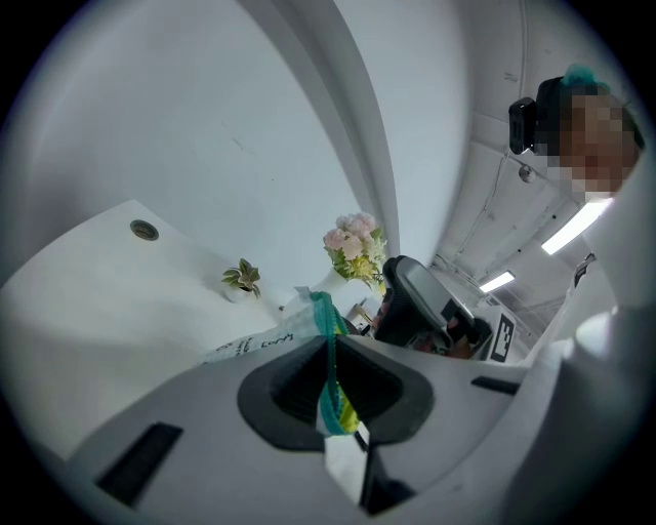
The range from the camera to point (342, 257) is 0.332 metres.
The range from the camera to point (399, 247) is 1.337 metres.
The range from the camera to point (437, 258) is 3.940 metres.
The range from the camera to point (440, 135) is 0.701 metres.
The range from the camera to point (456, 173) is 1.315 metres.
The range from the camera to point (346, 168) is 0.659 metres.
